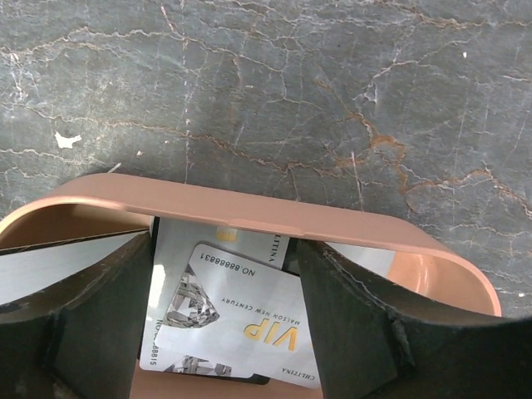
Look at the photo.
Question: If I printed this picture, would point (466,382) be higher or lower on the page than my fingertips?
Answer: lower

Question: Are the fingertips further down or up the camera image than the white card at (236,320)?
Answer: up

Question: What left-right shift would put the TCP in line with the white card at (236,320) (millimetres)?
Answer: 5 to the right

